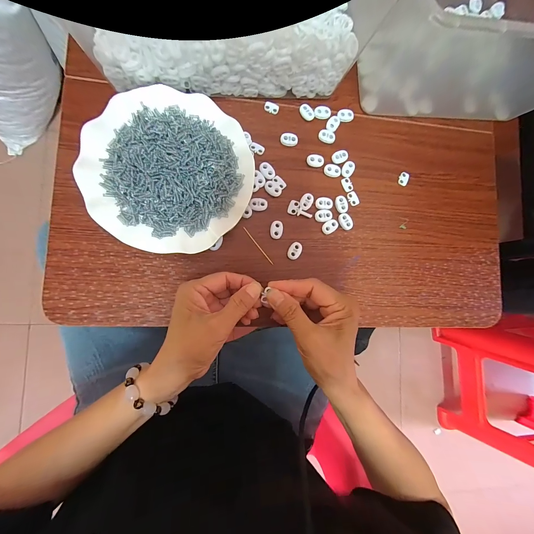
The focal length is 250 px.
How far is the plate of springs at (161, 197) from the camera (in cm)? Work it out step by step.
Edge pixels: (72, 168), (254, 168)
Real size ≈ 21.0 cm
Size in the image = 254 - 72 = 182 px
Distance = focal length * real size / size in the image = 250 * 21.0 / 182 = 28.8 cm
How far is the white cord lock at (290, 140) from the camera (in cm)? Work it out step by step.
Edge pixels: (279, 139), (298, 139)
Real size ≈ 2.4 cm
Size in the image = 298 - 279 = 19 px
Distance = focal length * real size / size in the image = 250 * 2.4 / 19 = 31.6 cm
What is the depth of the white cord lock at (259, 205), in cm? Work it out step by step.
Edge pixels: (249, 204), (267, 204)
Real size ≈ 2.3 cm
Size in the image = 267 - 249 = 18 px
Distance = focal length * real size / size in the image = 250 * 2.3 / 18 = 31.9 cm
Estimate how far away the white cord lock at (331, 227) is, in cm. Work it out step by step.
Edge pixels: (321, 231), (338, 222)
Real size ≈ 2.4 cm
Size in the image = sqrt((338 - 321)^2 + (231 - 222)^2) = 19 px
Distance = focal length * real size / size in the image = 250 * 2.4 / 19 = 31.6 cm
